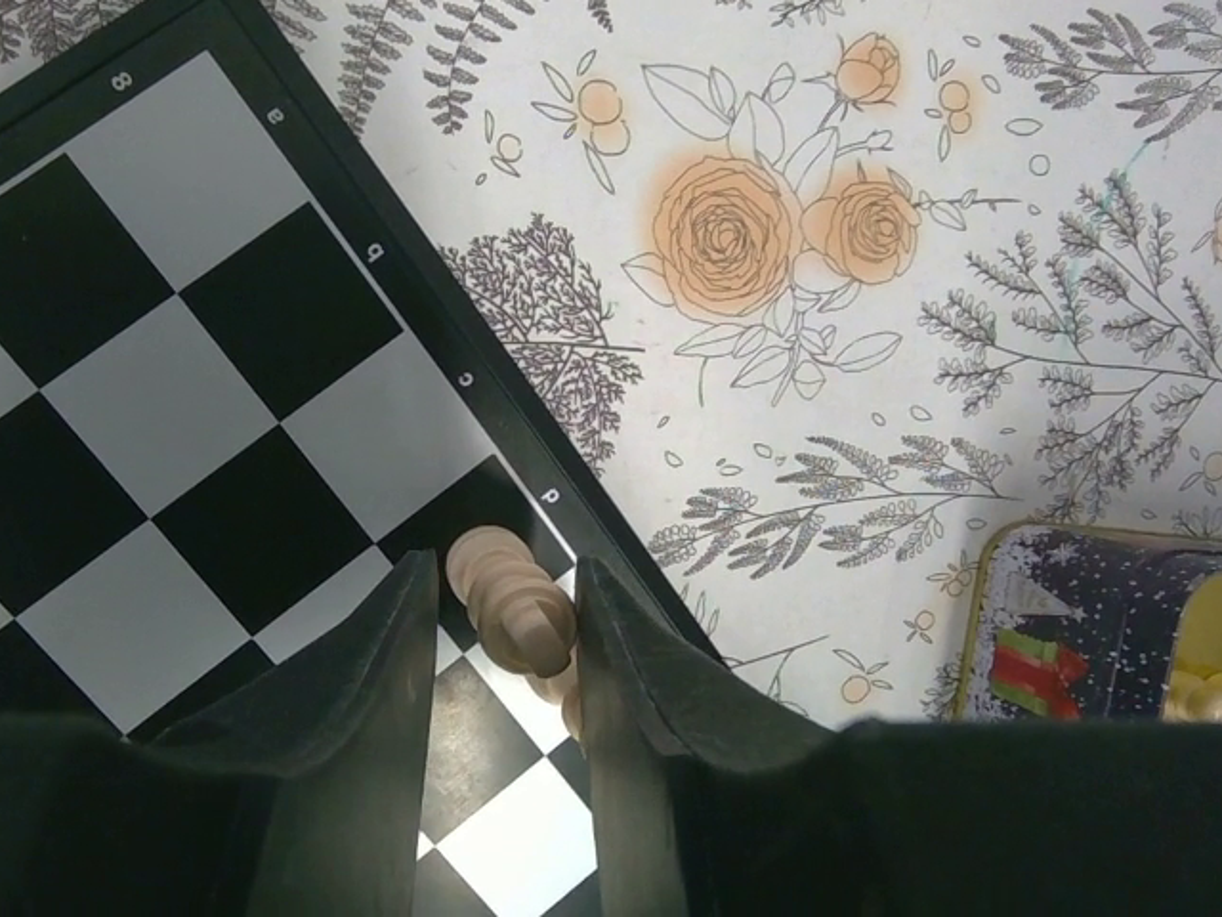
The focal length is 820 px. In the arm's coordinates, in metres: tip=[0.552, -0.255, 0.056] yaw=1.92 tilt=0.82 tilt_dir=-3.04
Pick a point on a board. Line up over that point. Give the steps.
Board: pixel (115, 383)
Where the gripper would land: (509, 571)
Gap right in the picture ≈ -0.072 m
Gap up in the picture ≈ 0.034 m
Picture right, in the arm's axes = (cos(yaw), sin(yaw)) = (cos(1.92), sin(1.92)) = (-0.342, 0.940)
Picture up, in the arm's axes = (-sin(yaw), cos(yaw)) = (-0.940, -0.342)
Move = gap right × picture right + gap up × picture up = -0.072 × (-0.342, 0.940) + 0.034 × (-0.940, -0.342) = (-0.007, -0.079) m
Target = tip + move = (0.552, -0.255) + (-0.007, -0.079) = (0.545, -0.334) m
Distance to move = √((-0.007)² + (-0.079)²) = 0.079 m
Lined up before moving (within 0.02 m)? 0.079 ≥ 0.02, so no
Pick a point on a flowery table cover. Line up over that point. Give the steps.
Flowery table cover: pixel (884, 249)
Where the gripper would land: (509, 571)
Gap right in the picture ≈ 0.110 m
Gap up in the picture ≈ 0.069 m
Picture right, in the arm's axes = (cos(yaw), sin(yaw)) = (cos(1.92), sin(1.92)) = (-0.342, 0.940)
Picture up, in the arm's axes = (-sin(yaw), cos(yaw)) = (-0.940, -0.342)
Move = gap right × picture right + gap up × picture up = 0.110 × (-0.342, 0.940) + 0.069 × (-0.940, -0.342) = (-0.102, 0.080) m
Target = tip + move = (0.552, -0.255) + (-0.102, 0.080) = (0.450, -0.175) m
Distance to move = √((-0.102)² + 0.080²) = 0.130 m
Lined up before moving (within 0.02 m)? 0.130 ≥ 0.02, so no
